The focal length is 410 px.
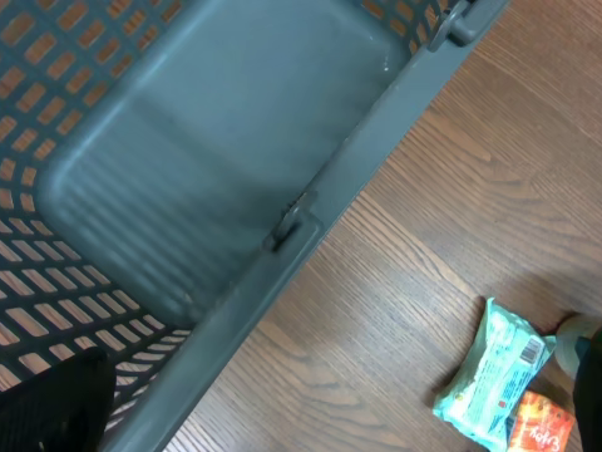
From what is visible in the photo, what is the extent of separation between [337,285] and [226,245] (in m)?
0.12

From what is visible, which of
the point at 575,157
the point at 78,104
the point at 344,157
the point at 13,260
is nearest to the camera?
the point at 344,157

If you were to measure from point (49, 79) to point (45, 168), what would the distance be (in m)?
0.09

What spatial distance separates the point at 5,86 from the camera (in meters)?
0.33

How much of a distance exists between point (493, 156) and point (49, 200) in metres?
0.45

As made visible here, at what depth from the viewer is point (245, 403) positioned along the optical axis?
40.3 centimetres

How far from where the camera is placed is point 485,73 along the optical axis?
434 millimetres

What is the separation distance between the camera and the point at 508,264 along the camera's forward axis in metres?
0.41

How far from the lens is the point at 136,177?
0.41 meters

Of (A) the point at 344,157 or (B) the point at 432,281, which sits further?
(B) the point at 432,281

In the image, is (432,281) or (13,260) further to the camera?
(432,281)

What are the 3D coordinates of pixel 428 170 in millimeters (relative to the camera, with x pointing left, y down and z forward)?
(-135, -59, 422)

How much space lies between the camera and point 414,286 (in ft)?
1.34

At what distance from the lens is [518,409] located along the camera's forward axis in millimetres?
363

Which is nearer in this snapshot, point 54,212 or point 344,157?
point 344,157

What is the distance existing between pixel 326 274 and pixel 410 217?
10.5 cm

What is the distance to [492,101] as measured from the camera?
1.407 feet

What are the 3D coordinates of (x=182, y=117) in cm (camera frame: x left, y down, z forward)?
(11.7, -10.8, 41.5)

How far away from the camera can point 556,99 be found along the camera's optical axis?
42.5 cm

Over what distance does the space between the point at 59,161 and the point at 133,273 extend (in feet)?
0.42

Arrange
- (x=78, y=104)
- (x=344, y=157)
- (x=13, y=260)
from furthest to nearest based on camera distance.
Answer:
(x=78, y=104) → (x=13, y=260) → (x=344, y=157)

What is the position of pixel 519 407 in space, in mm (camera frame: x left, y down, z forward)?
(-205, 170, 363)

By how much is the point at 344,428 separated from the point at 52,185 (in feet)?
1.21
